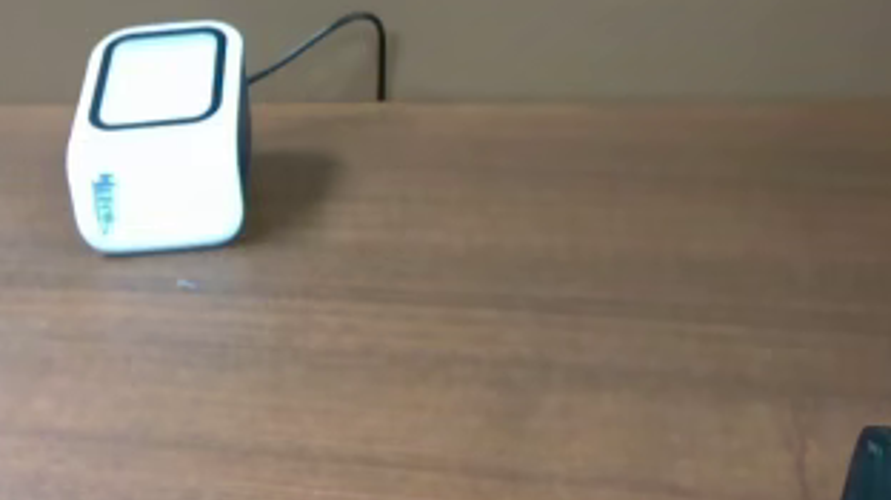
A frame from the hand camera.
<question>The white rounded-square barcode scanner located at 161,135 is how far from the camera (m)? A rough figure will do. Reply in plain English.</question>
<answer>Relative to the camera, the white rounded-square barcode scanner located at 161,135 sits at a depth of 0.48 m.</answer>
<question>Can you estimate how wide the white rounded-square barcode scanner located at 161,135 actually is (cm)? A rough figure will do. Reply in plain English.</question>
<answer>A gripper closing on the white rounded-square barcode scanner located at 161,135 needs an opening of about 9 cm.</answer>
